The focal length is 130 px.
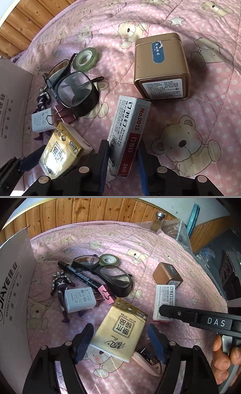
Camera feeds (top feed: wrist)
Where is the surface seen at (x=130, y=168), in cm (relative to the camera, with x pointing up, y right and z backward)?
(-6.1, 0.9, -10.5)

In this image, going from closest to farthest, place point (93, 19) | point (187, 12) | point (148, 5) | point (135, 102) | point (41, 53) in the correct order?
point (135, 102)
point (187, 12)
point (148, 5)
point (93, 19)
point (41, 53)

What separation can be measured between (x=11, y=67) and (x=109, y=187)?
0.35 metres

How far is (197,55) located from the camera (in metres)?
0.13

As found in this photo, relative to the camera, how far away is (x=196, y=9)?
0.17 metres

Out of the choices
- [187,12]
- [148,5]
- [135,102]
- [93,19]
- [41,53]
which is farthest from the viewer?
[41,53]

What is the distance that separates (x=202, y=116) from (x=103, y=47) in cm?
18.4

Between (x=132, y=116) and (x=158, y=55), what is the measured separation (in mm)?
56

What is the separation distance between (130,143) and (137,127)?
1.4 centimetres

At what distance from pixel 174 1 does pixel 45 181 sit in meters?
0.32

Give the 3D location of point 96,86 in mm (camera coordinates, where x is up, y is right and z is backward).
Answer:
(16, -33, -185)

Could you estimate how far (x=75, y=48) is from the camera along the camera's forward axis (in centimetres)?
26.1

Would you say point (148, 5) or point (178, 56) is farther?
point (148, 5)

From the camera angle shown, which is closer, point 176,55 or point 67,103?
point 176,55

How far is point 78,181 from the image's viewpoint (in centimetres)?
6.3

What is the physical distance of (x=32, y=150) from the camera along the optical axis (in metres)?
0.20

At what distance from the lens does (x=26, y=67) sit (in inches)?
15.72

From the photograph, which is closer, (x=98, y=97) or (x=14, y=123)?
(x=98, y=97)

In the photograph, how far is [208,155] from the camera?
0.306 feet

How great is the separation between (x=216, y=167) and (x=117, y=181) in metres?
0.10

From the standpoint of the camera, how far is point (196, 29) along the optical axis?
0.501 feet

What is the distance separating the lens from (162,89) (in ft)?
0.38

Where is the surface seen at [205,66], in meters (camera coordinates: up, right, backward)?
(0.035, 0.091, -0.122)
